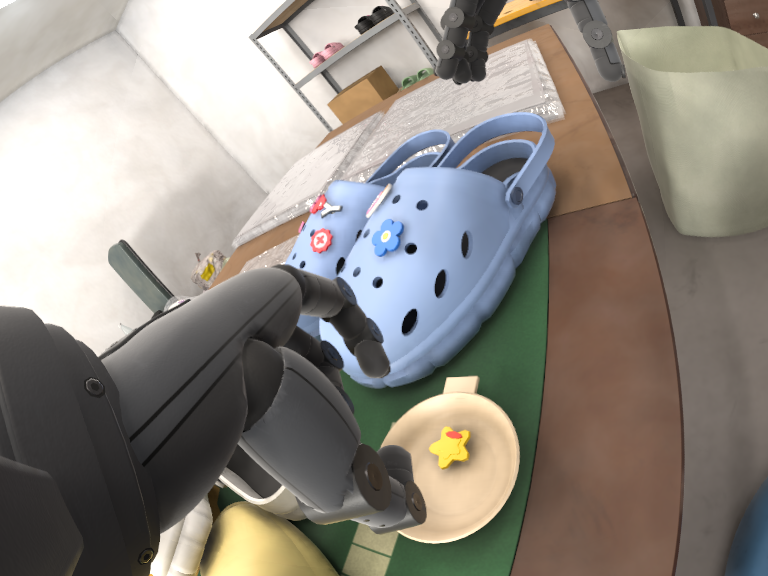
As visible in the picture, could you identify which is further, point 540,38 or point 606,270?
point 540,38

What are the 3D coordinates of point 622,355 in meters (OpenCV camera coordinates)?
(0.155, 0.044, 0.196)

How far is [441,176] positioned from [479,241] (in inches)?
2.27

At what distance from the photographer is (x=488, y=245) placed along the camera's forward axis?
0.268 meters

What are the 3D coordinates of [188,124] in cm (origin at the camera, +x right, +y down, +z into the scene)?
(-189.2, -158.2, 287.6)

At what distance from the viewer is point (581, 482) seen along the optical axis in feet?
0.534

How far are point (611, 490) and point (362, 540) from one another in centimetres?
17.1

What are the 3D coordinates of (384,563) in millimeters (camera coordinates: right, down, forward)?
(0, 186, 194)

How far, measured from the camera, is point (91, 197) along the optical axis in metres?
2.118

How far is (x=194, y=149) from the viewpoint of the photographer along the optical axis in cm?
291.7

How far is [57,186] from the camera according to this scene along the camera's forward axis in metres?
1.880

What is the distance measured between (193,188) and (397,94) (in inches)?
98.20

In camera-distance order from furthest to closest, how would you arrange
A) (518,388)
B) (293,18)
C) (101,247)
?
(101,247) > (293,18) > (518,388)

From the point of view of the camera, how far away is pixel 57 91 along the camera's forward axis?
1809 mm

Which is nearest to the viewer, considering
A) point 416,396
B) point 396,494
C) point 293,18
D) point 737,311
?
point 396,494

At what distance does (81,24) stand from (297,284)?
366.4 cm

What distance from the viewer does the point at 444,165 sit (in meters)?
0.371

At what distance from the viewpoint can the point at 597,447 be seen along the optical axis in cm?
17.0

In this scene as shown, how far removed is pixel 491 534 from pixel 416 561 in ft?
0.175

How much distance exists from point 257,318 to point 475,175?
8.80 inches

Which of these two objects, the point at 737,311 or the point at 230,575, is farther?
the point at 737,311

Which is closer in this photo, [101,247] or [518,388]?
[518,388]

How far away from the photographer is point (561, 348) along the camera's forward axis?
0.752 ft
